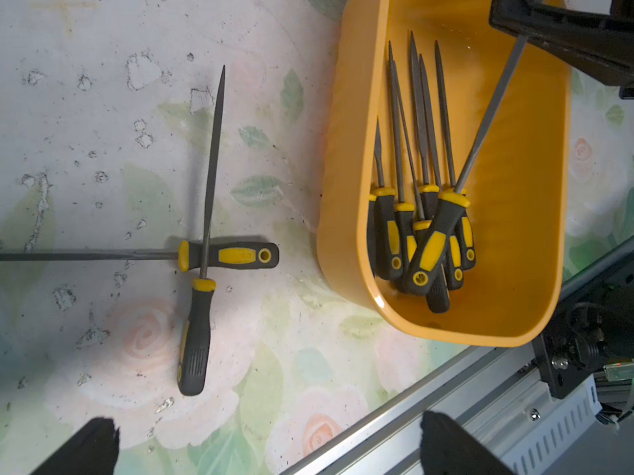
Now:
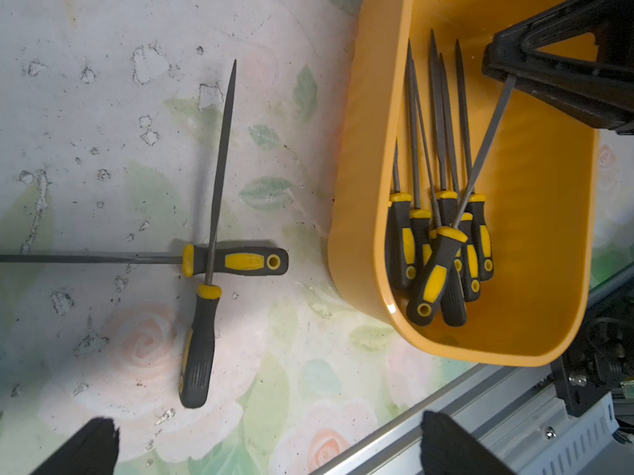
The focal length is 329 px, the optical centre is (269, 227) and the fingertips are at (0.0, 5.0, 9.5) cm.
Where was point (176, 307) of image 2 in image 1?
[173, 301]
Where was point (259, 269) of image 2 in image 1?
[251, 263]
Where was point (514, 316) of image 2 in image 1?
[495, 301]
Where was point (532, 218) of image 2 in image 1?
[512, 208]
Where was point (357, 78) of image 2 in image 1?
[340, 79]
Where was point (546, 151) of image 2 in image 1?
[525, 143]
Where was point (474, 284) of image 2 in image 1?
[457, 273]
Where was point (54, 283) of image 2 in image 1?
[56, 280]
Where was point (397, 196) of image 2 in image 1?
[381, 191]
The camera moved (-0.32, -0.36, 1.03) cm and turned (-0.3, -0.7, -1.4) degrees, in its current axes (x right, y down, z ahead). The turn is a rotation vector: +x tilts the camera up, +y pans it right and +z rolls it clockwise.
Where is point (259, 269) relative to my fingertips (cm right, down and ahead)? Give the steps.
Match in image 1: (251, 263)
Lens distortion: small
Without the rotation = (251, 263) rotated by (0.3, 0.7, 1.4) degrees = (254, 261)
Parallax in y = 261 - 269 = -8 px, too small to triangulate
Depth by eye: about 18.3 cm
Right of the camera = (x - centre x) * depth / focal length = (259 - 269) * 18.3 / 329 = -0.6 cm
Down from the camera = (y - centre y) * depth / focal length = (269 - 227) * 18.3 / 329 = 2.3 cm
From the fingertips = (right, down, depth) - fingertips = (-0.6, 2.3, 18.3) - (0.0, 5.0, 9.5) = (-0.6, -2.7, 8.8) cm
Between the fingers? no
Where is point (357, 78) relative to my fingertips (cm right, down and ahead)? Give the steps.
Match in image 1: (340, 79)
Lens distortion: small
Without the rotation = (340, 79) rotated by (0.3, 0.7, 1.4) degrees = (348, 78)
Parallax in x = 348 - 357 = -9 px, too small to triangulate
Depth by eye: about 20.0 cm
Right of the camera: about 5.4 cm
Down from the camera: about -8.5 cm
From the fingertips = (right, down, depth) - fingertips = (5.4, -8.5, 20.0) - (0.0, 5.0, 9.5) = (5.4, -13.5, 10.5) cm
Between the fingers? no
